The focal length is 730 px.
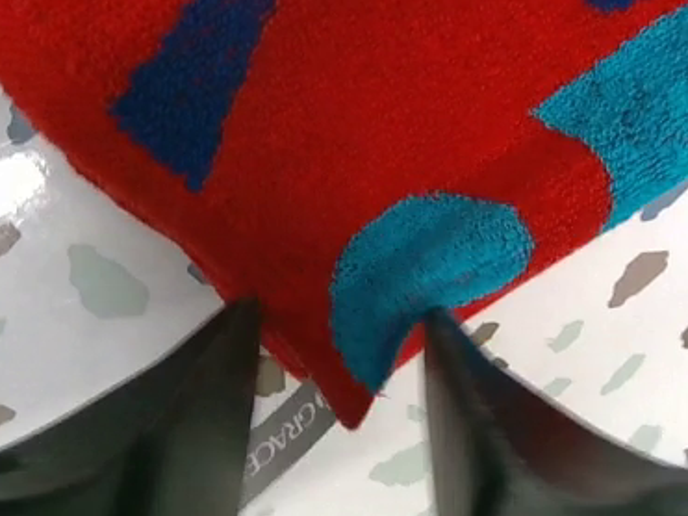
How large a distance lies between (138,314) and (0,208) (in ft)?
0.117

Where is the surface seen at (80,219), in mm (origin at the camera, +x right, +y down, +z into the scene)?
(-52, -8, 144)

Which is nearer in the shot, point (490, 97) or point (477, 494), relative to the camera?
point (477, 494)

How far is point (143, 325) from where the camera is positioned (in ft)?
0.525

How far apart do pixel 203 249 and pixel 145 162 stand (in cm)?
2.0

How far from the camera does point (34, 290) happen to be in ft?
0.489

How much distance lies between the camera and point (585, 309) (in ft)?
0.643

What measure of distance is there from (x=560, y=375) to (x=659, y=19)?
0.107m

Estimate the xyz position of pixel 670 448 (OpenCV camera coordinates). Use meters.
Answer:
(0.108, 0.063, 0.239)

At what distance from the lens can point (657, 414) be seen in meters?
0.228

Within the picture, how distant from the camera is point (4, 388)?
0.159 metres

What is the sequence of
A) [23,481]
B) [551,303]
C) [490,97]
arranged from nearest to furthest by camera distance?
1. [23,481]
2. [490,97]
3. [551,303]

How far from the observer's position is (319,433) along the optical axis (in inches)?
7.50

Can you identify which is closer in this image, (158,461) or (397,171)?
(158,461)

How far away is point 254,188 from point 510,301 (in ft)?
0.271

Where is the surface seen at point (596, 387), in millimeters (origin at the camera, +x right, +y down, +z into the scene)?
(74, 38, 213)

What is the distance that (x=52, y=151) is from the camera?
13.6 cm

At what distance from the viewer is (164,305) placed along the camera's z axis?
0.522 ft

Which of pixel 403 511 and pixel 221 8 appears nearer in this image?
pixel 221 8

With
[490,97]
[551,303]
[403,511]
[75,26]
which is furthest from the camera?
[403,511]

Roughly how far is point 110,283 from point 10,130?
1.46 inches

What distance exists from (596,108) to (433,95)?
0.112ft

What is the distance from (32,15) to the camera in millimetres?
113
